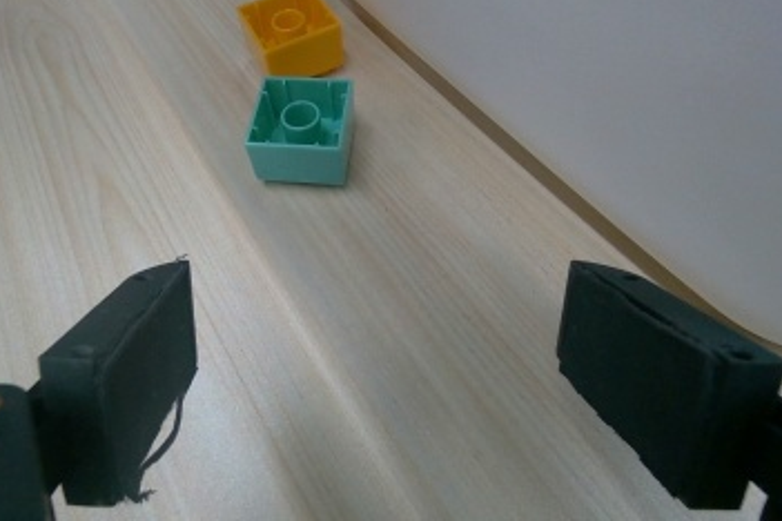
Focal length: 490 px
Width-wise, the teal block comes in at 0.033 m.
